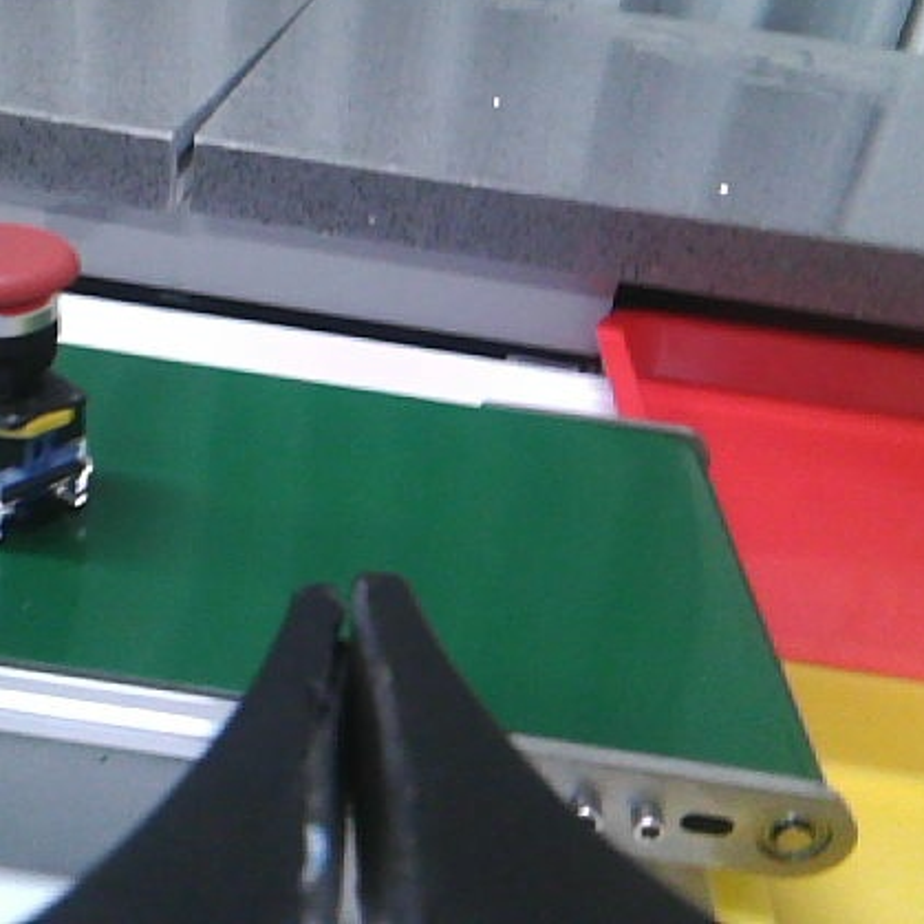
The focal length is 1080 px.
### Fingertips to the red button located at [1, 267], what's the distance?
17.2 centimeters

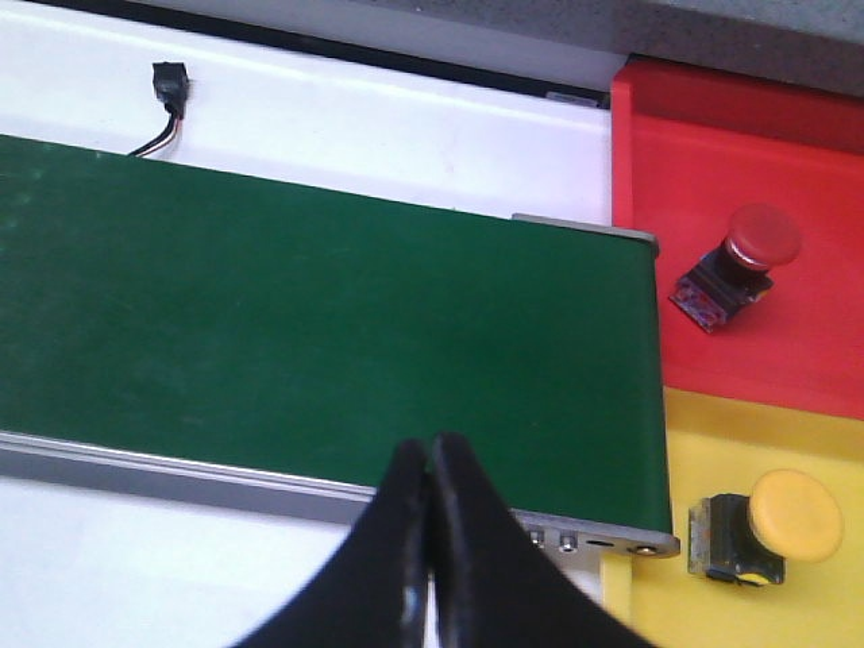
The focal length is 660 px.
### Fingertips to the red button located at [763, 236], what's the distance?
29.5 centimeters

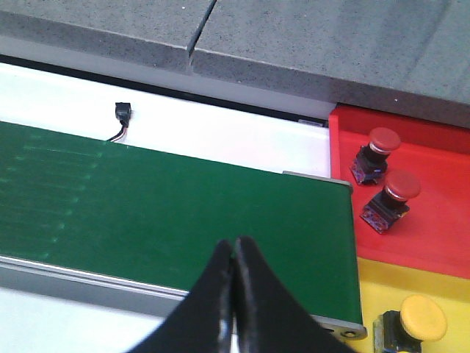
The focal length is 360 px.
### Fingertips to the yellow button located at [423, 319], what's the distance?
25.4 centimeters

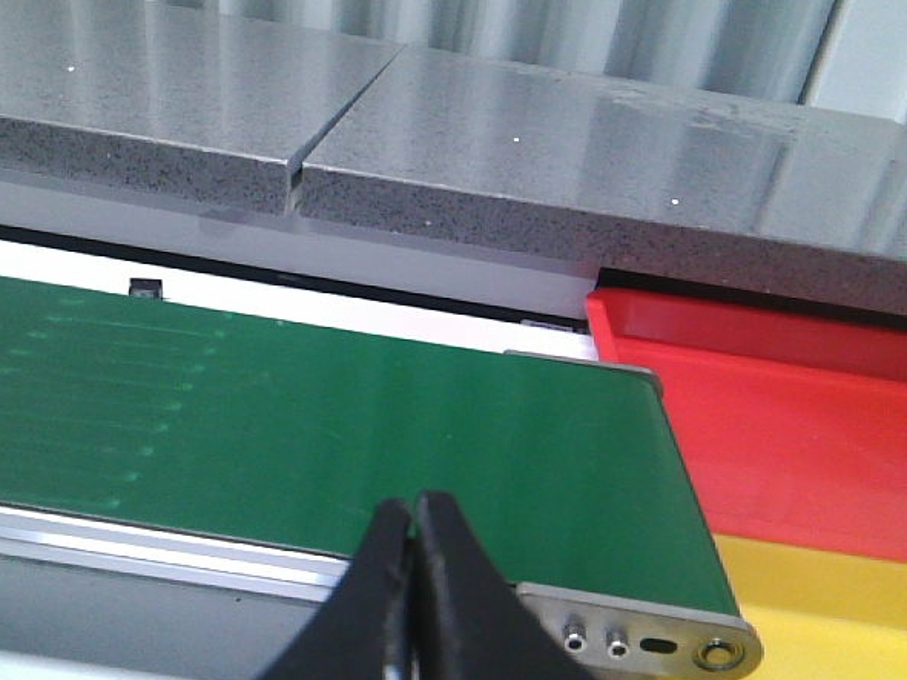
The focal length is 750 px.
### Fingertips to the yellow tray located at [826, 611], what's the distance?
29.8 centimeters

